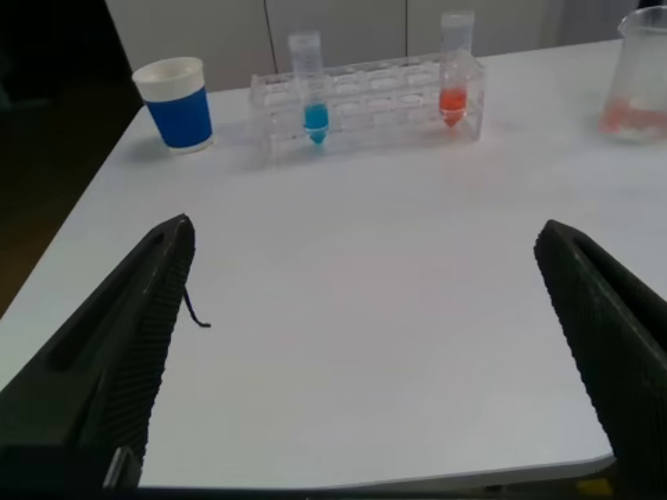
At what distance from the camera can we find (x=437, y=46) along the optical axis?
1.300 m

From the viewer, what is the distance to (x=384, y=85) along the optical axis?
48.1 cm

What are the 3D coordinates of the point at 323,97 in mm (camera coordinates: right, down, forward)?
(-11, -158, 464)

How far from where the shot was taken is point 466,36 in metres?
0.437

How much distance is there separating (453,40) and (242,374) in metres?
0.365

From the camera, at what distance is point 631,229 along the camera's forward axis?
0.355 m

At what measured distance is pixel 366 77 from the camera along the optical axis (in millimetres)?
492

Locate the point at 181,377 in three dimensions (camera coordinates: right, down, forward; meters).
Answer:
(-0.101, 0.084, 0.294)

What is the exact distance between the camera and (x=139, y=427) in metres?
0.083

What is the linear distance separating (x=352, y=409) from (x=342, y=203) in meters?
0.206

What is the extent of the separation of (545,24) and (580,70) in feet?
1.952

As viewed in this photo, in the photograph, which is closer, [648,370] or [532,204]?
[648,370]

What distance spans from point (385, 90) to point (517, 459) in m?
0.355

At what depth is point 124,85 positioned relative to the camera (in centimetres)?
301.4

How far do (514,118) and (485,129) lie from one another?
4.3 centimetres

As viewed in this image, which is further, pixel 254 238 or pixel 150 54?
pixel 150 54

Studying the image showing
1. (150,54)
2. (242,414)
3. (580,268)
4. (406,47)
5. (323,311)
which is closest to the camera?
(580,268)

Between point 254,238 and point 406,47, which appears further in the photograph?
point 406,47

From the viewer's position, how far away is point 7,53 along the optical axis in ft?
9.551

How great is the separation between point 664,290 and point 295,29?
1238 millimetres

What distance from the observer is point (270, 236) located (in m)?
0.394

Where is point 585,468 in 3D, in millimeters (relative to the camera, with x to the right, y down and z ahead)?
(130, 113, 233)

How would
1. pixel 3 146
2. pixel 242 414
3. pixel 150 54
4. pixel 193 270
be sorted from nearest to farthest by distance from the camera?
pixel 242 414 < pixel 193 270 < pixel 150 54 < pixel 3 146
